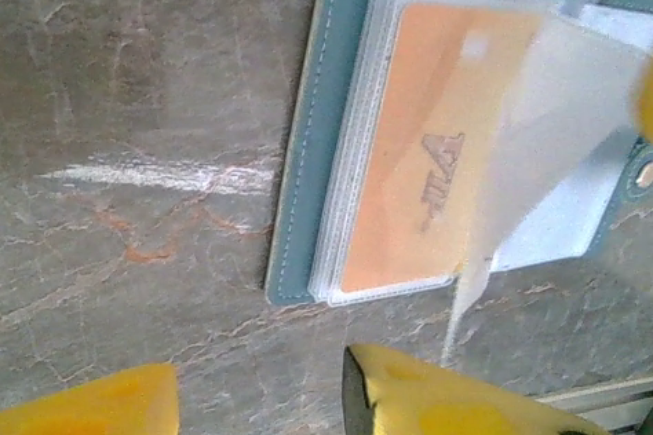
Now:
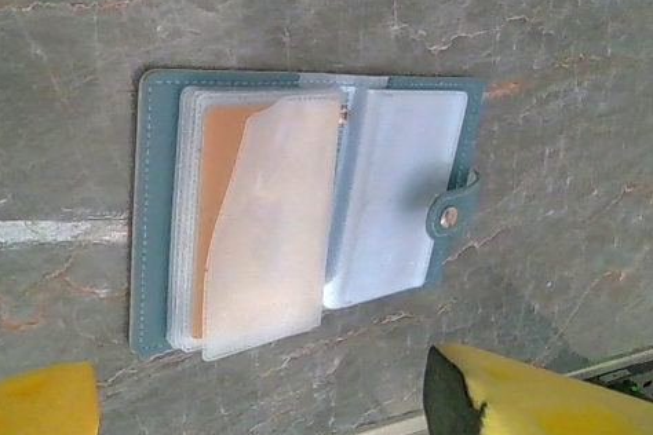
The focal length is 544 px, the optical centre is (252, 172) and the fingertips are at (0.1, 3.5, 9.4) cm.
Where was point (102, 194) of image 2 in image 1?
[258, 107]
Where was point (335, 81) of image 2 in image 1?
out of view
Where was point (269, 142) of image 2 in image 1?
[465, 59]
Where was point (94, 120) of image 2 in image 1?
[262, 10]
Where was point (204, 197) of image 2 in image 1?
[383, 120]
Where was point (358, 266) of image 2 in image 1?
[525, 224]
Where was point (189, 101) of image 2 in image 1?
out of view
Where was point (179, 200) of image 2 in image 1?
[352, 122]
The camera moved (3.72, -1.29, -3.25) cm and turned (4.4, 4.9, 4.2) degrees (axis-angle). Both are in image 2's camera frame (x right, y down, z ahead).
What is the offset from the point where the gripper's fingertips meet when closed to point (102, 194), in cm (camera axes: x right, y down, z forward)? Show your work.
In image 1: (258, 107)
Lens distortion: small
Without the rotation = (258, 107) rotated by (-4.4, -4.9, -4.2) degrees = (208, 150)
Shift in x = 208 - 102 = 106 px
Pixels from centre = 208 - 252 = -44 px
Depth = (focal length × move right - pixels from centre × move ahead) / shift = (544 × 3.72 - (-44) × (-3.25)) / 106 = (2023.68 - 143) / 106 = 1880.68 / 106 = 17.7 cm
Right of the camera = (x - centre x) × depth / focal length = (102 - 252) × 17.7 / 544 = -4.9 cm
Down from the camera = (y - centre y) × depth / focal length = (194 - 172) × 17.7 / 544 = 0.7 cm
From the fingertips = (right, down, depth) - fingertips = (-4.9, 0.7, 17.7) - (0.1, 3.5, 9.4) = (-5.0, -2.8, 8.3) cm
Between the fingers? no
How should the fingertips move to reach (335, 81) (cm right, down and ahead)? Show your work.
In image 1: out of view, so can't triangulate
Depth ≈ 19.8 cm
Right of the camera = (x - centre x) × depth / focal length = (335 - 252) × 19.8 / 544 = 3.0 cm
Down from the camera = (y - centre y) × depth / focal length = (81 - 172) × 19.8 / 544 = -3.3 cm
From the fingertips = (right, down, depth) - fingertips = (3.0, -3.3, 19.8) - (0.1, 3.5, 9.4) = (2.9, -6.8, 10.4) cm
Between the fingers? no
